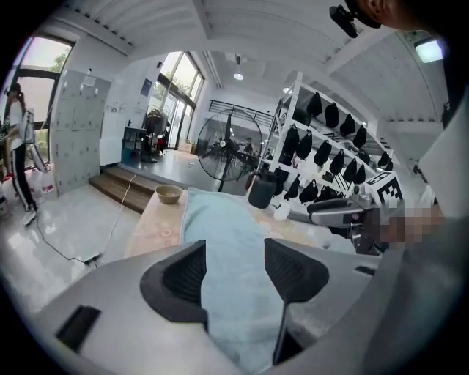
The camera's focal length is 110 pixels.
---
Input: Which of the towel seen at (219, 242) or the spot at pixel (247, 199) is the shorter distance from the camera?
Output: towel seen at (219, 242)
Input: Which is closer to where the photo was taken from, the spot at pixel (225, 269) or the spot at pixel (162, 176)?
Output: spot at pixel (225, 269)
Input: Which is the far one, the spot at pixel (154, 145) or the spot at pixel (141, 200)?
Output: spot at pixel (154, 145)
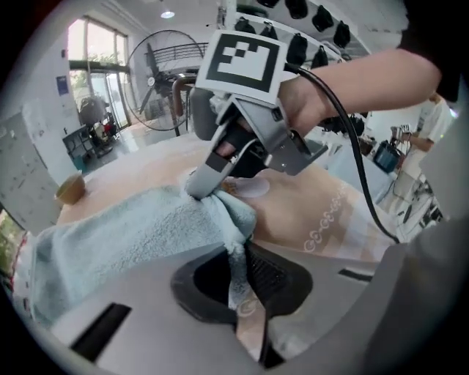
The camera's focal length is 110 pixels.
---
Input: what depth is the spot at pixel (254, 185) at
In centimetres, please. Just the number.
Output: 19.6
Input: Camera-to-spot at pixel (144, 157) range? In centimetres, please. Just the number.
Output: 27.0
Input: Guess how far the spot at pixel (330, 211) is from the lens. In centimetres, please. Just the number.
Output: 15.2
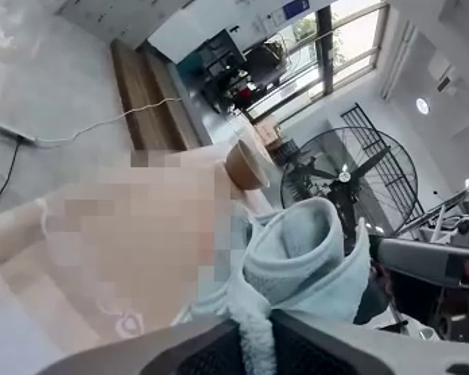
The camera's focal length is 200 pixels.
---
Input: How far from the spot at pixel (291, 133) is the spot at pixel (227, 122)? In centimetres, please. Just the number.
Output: 346.8
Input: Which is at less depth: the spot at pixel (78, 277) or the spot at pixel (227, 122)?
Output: spot at pixel (78, 277)
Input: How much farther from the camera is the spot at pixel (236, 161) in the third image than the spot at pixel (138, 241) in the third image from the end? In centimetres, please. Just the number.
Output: 17.0
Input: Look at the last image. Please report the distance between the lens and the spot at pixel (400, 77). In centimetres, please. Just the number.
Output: 456.9
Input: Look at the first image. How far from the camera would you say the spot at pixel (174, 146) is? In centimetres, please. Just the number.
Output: 487.0
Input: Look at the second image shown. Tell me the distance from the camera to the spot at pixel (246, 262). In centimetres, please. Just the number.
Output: 9.1
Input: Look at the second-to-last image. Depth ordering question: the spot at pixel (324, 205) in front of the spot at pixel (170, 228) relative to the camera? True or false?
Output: False.
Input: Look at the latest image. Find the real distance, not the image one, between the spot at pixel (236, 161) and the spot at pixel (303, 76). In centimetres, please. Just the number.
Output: 553.4
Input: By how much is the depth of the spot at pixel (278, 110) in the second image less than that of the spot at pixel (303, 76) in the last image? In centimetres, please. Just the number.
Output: 472.4
